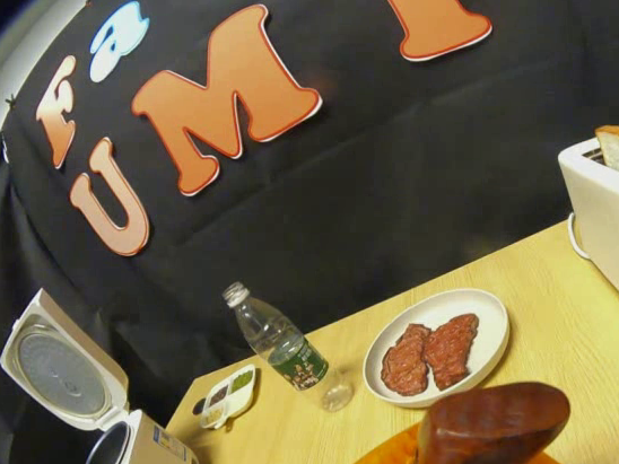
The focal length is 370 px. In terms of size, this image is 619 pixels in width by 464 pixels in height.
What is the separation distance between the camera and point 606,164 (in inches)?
10.48

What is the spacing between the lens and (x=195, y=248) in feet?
2.790

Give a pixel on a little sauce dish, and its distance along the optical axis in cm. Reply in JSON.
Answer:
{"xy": [228, 396], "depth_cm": 66.2}

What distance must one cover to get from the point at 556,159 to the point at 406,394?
52.7cm

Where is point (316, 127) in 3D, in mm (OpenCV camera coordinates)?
(2, -217, 648)

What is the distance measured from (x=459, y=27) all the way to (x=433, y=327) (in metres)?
0.573

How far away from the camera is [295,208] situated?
2.376 ft

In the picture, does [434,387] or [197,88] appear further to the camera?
[197,88]

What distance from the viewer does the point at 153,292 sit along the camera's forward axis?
99.9 cm

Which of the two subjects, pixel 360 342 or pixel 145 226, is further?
pixel 145 226

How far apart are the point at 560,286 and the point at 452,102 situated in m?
0.400

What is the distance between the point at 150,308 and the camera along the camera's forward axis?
1.053 m

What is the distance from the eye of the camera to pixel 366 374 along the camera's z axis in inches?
16.76

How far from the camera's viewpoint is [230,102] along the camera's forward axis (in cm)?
67.1

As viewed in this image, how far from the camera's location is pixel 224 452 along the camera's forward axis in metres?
0.511

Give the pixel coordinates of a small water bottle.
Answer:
[282,350]

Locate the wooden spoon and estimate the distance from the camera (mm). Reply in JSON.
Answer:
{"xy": [491, 427], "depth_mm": 58}

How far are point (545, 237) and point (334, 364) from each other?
423 millimetres

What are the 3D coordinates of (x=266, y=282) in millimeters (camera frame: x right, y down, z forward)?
(-104, 127, 826)

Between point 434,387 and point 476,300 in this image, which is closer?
point 434,387
